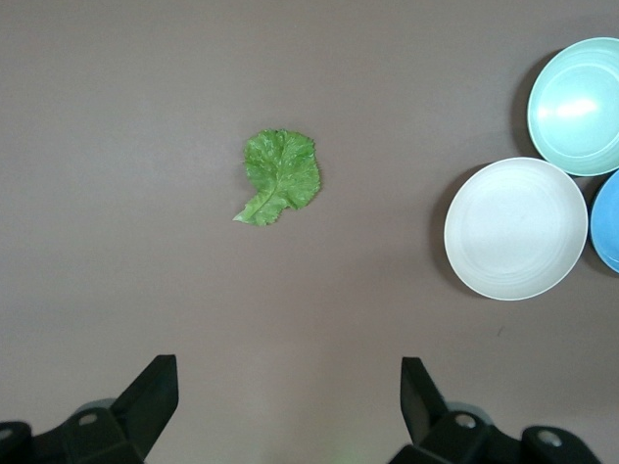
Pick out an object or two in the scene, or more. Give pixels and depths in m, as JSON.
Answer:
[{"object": "lettuce", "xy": [280, 176], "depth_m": 0.597}, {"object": "mint-green plate", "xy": [579, 92], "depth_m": 0.575}, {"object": "beige-pink plate", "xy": [516, 229], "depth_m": 0.608}]

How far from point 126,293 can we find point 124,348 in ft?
0.329

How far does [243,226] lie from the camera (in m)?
0.618

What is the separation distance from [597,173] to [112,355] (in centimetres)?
84.6

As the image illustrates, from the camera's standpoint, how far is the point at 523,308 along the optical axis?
638 mm

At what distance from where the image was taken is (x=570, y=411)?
26.19 inches

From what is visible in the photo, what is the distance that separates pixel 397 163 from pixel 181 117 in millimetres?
345

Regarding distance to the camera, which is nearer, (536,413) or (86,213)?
(86,213)

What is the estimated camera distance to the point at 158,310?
0.638 meters

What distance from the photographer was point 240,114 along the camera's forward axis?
59.1 centimetres

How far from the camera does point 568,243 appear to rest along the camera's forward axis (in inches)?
23.54

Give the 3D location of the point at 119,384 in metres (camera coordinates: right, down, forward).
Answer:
(-0.331, 0.266, 0.658)

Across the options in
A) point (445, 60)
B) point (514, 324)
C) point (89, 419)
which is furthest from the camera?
point (514, 324)

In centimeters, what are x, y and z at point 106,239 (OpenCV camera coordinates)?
(-33.3, 1.2, 62.0)

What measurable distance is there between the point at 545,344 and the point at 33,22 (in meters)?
0.969

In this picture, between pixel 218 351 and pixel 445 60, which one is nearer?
pixel 445 60

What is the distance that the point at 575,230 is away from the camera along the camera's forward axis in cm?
59.3

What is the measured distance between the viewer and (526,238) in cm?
60.9
